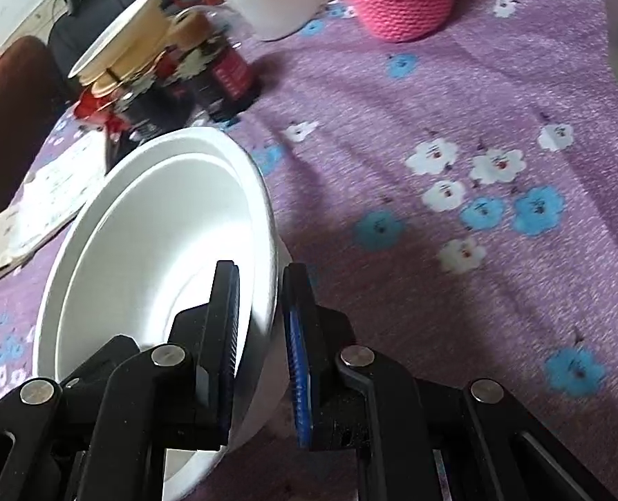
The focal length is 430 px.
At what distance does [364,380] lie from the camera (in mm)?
80

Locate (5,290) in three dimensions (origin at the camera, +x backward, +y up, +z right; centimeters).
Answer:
(-38.8, -6.0, -33.2)

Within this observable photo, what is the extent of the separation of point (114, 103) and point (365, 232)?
0.978 feet

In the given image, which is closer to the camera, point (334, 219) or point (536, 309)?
point (536, 309)

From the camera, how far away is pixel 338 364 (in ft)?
0.28

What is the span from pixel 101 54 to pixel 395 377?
1.399 feet

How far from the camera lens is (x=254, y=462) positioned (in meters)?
0.17

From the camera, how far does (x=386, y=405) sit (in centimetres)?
7.3

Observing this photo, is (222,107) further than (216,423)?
Yes

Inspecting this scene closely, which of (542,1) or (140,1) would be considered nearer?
(542,1)

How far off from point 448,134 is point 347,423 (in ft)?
0.58

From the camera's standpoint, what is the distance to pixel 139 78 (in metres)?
0.36

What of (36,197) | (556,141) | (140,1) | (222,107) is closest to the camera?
(556,141)

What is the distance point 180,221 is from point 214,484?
12.6 centimetres

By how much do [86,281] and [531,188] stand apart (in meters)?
0.21

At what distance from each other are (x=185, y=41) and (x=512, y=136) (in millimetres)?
243

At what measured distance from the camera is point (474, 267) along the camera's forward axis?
0.563ft

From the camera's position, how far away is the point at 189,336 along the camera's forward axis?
10.0 cm

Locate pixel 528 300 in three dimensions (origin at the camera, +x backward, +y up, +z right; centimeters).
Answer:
(-15.2, -2.3, 8.6)

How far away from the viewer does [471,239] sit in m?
0.18

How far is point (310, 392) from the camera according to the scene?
0.08m

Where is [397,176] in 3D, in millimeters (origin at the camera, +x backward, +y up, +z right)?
(-217, 37, 47)

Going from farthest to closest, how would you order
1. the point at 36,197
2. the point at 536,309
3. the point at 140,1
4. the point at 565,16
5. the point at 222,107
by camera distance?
the point at 36,197 > the point at 140,1 > the point at 222,107 > the point at 565,16 > the point at 536,309
